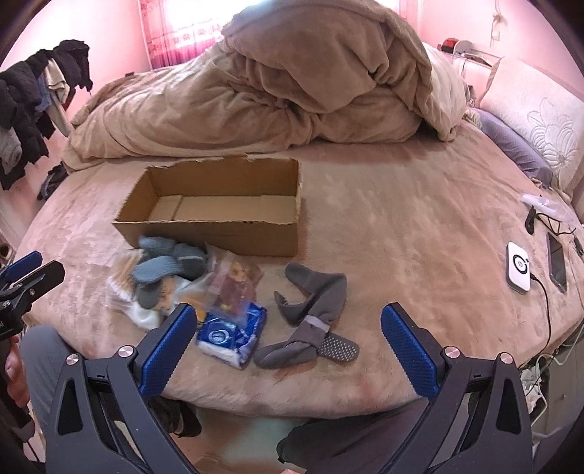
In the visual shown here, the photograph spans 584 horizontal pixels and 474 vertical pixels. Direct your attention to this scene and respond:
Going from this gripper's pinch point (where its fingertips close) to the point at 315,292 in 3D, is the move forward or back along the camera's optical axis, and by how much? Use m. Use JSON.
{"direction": "forward", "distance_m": 0.097}

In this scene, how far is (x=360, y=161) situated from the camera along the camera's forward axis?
42.8 cm

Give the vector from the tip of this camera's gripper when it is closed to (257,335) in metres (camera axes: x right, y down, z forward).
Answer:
(-0.035, 0.067, 0.095)

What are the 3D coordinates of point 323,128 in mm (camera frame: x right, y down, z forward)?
(77, -241, 443)

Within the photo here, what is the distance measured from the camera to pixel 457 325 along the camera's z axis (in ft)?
0.673

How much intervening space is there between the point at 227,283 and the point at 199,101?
0.389m

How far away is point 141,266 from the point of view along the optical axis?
0.638ft

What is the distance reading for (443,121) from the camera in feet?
1.391

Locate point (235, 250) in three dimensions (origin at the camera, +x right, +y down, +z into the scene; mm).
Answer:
(-65, 14, 269)

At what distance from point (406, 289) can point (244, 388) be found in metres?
0.217

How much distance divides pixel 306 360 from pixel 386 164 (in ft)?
1.332

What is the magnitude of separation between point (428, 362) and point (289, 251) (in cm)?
21.5

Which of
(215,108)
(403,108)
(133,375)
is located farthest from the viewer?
(403,108)

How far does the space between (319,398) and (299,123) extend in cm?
48.2

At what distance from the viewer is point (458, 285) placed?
238 millimetres

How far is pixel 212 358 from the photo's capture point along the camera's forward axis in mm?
211

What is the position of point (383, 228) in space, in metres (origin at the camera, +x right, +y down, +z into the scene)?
(0.137, -0.016, 0.306)

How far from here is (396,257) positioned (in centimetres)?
27.1

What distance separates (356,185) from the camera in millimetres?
371

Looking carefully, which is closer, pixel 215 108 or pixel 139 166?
pixel 215 108

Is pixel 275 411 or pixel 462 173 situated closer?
pixel 275 411

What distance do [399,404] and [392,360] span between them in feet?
0.188

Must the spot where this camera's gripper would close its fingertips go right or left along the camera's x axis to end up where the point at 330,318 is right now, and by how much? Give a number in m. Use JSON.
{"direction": "right", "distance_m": 0.039}

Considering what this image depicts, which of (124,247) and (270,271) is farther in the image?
(124,247)

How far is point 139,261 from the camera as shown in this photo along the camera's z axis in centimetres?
23.9

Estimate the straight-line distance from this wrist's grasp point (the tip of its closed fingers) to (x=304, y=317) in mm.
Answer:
107

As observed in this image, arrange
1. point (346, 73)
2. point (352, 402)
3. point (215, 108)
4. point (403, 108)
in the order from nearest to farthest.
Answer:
point (352, 402) → point (346, 73) → point (215, 108) → point (403, 108)
